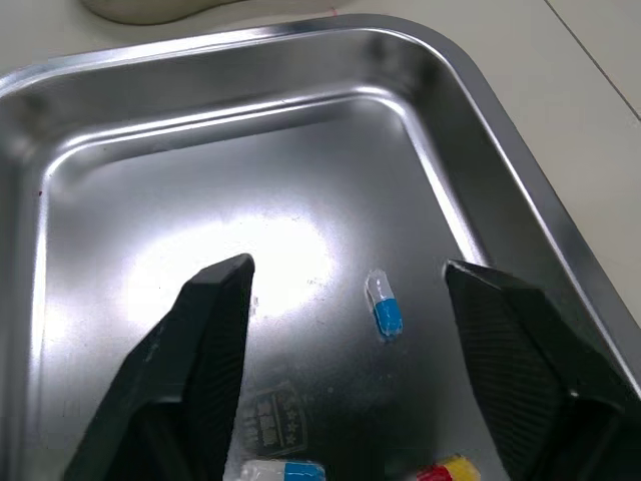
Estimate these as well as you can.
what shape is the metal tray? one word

Rectangular

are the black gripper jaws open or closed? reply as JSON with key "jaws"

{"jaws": "open"}

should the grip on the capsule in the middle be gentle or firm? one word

Gentle

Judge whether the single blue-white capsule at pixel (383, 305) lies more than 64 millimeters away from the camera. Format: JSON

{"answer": true}

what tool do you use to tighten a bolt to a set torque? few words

A torque wrench

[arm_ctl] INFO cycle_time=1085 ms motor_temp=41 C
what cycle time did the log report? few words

1085 ms

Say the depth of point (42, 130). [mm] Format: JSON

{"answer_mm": 162}

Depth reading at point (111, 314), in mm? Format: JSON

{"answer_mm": 134}

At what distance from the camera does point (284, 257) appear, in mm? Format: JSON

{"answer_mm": 146}

